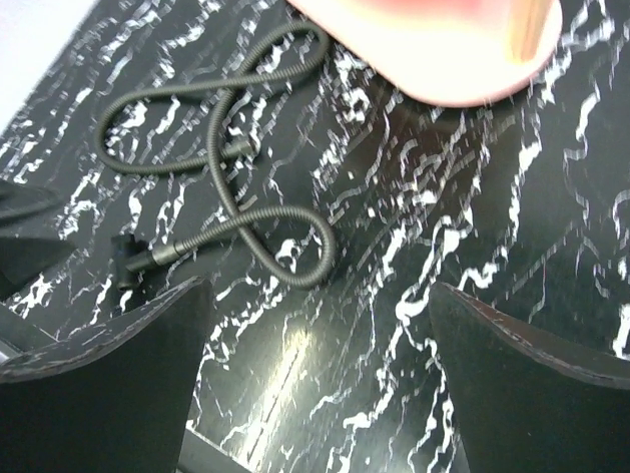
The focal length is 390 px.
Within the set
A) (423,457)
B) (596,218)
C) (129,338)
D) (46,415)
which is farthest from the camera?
(596,218)

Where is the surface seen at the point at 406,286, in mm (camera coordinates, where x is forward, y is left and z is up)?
(353, -82, -45)

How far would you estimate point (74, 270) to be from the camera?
18.50 inches

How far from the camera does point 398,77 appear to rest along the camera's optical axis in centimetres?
41.2

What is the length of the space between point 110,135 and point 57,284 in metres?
0.21

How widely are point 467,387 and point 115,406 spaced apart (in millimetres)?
89

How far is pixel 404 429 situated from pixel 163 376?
0.26 metres

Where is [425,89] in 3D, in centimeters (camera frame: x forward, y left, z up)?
(39.6, -11.2, 14.9)

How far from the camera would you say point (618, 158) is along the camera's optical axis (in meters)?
0.34

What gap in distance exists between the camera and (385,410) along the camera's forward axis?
1.054 feet

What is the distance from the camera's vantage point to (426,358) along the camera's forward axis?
0.33 meters

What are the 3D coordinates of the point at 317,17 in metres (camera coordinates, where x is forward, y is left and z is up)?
(0.481, -0.003, 0.269)

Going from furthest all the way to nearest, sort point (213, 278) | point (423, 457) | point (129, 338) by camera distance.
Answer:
point (213, 278)
point (423, 457)
point (129, 338)

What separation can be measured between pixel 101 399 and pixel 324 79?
0.45 meters

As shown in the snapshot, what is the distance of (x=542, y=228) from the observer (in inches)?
13.26

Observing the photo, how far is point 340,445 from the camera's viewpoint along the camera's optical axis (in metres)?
0.32

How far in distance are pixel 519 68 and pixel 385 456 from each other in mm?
366

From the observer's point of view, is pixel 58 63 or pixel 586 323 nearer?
pixel 586 323

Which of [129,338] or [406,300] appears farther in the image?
[406,300]

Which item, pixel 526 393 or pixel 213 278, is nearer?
pixel 526 393

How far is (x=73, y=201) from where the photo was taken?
0.51m

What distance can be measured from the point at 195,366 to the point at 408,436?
0.24m

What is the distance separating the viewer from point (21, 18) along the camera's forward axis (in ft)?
2.05
